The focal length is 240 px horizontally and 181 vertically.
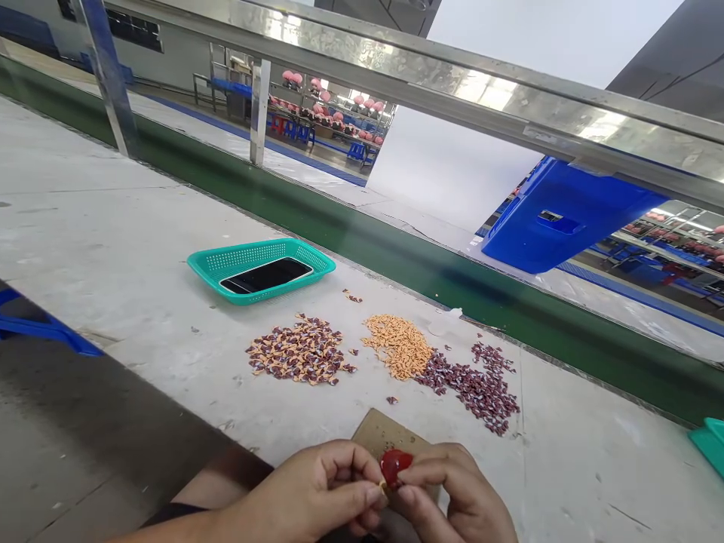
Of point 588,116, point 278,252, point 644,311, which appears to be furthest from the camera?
point 644,311

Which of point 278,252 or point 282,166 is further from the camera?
point 282,166

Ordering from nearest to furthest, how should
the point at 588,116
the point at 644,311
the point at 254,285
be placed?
the point at 588,116 < the point at 254,285 < the point at 644,311

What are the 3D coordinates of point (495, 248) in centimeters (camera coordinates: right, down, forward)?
(55.1, -12.8, 94.6)

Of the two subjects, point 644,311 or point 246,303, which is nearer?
point 246,303

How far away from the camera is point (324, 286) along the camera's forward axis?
497 millimetres

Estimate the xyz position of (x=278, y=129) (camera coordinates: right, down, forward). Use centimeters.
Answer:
(-168.7, -380.3, 500.3)

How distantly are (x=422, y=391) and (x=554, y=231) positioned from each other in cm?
92.3

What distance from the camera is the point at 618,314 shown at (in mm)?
861

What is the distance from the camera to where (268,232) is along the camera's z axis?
2.033ft

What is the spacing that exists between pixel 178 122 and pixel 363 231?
1322mm

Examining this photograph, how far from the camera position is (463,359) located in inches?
16.81

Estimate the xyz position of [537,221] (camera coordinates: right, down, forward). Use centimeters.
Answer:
(64.8, -24.5, 83.4)

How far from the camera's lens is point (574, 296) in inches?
33.86

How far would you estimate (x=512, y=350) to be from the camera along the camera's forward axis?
48.7 centimetres

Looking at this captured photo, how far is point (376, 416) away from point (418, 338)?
0.17 metres

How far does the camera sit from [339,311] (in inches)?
17.77

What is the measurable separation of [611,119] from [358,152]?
5.70m

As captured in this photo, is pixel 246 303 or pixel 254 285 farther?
pixel 254 285

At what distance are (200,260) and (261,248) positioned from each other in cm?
10.4

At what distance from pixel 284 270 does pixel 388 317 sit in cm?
65.4

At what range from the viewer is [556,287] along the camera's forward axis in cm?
89.4

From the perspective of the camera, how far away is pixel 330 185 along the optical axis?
1147mm
